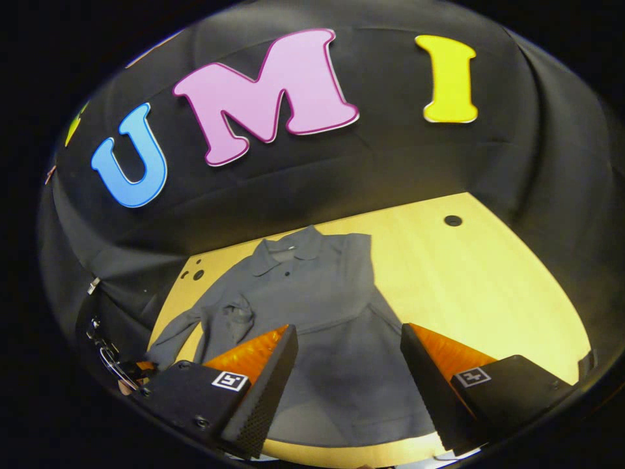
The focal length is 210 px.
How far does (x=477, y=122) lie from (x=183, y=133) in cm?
76.1

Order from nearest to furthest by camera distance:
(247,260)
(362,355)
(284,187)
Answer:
(362,355)
(284,187)
(247,260)

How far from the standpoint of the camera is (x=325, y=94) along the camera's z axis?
1.136 feet

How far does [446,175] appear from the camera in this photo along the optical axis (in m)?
0.52

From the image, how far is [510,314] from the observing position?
0.779 ft

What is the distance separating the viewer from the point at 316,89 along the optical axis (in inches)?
13.30

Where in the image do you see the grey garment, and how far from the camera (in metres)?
[308, 312], 0.417 metres

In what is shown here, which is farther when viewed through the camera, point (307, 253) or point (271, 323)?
point (307, 253)

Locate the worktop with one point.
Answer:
[497,286]

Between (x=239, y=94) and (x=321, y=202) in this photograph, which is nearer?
(x=239, y=94)

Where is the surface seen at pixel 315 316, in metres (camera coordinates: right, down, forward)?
(0.002, 0.192, 0.403)

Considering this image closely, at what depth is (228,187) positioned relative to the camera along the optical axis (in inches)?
20.72

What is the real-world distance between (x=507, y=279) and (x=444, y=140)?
427mm

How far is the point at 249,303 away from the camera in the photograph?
490 millimetres

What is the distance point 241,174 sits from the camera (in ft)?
1.63

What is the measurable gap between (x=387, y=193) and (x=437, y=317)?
0.41 m

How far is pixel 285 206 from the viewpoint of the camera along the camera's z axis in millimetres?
603

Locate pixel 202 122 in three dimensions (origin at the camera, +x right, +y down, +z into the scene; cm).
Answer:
(-26.4, -28.7, 36.9)

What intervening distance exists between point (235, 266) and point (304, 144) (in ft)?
1.52
